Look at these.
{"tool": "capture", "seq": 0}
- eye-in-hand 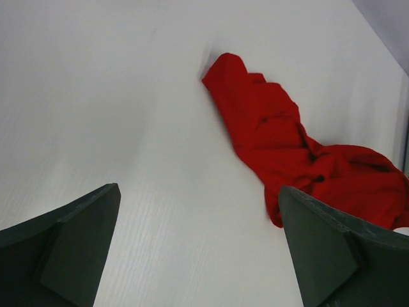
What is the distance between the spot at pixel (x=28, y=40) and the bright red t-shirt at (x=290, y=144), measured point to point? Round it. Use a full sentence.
The estimated distance from the bright red t-shirt at (x=290, y=144) to the spot at pixel (x=28, y=40) is 13 in.
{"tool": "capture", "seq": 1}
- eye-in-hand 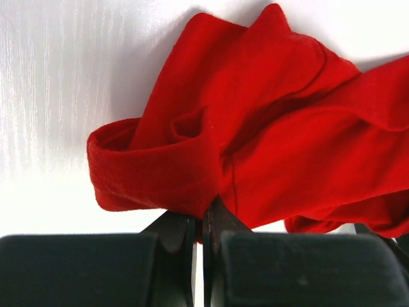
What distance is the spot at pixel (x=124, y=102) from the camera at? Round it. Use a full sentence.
As far as I can tell, the spot at pixel (x=124, y=102) is 5 in from the camera.
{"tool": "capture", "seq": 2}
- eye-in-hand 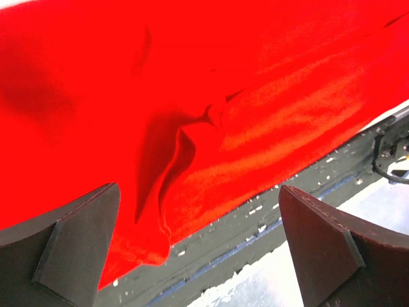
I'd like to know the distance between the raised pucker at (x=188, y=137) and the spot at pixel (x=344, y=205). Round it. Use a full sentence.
As the crow flies, the raised pucker at (x=188, y=137) to the spot at pixel (x=344, y=205) is 12 in.
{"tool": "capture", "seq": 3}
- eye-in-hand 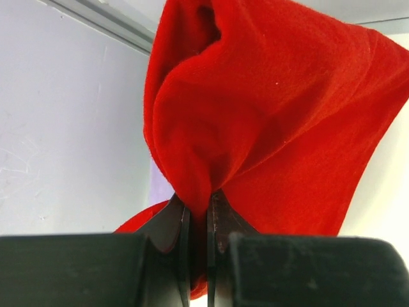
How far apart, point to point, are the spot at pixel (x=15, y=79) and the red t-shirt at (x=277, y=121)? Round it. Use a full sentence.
Measured point to point, the spot at pixel (x=15, y=79) and the red t-shirt at (x=277, y=121) are 14 in apart.
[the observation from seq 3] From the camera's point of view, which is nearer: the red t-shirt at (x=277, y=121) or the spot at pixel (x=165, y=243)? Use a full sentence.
Looking at the red t-shirt at (x=277, y=121) and the spot at pixel (x=165, y=243), the camera sits closer to the spot at pixel (x=165, y=243).
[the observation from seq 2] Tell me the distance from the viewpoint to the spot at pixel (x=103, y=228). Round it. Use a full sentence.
As far as I can tell, the spot at pixel (x=103, y=228) is 5 in from the camera.
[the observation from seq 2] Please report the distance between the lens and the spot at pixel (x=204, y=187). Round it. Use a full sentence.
Looking through the camera, the spot at pixel (x=204, y=187) is about 10 in away.
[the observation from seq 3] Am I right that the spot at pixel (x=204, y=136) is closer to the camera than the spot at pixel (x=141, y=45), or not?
yes
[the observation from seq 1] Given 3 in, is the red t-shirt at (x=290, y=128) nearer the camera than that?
no
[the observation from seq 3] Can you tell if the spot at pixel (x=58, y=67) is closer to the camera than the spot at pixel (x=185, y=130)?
no
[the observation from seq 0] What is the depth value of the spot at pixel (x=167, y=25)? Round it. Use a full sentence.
The spot at pixel (x=167, y=25) is at a depth of 12 in.
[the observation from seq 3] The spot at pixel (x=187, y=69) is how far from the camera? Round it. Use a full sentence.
The spot at pixel (x=187, y=69) lies at roughly 4 in from the camera.
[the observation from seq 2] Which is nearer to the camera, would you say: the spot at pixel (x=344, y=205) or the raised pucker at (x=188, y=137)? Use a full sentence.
For the spot at pixel (x=344, y=205) versus the raised pucker at (x=188, y=137), closer to the camera is the raised pucker at (x=188, y=137).
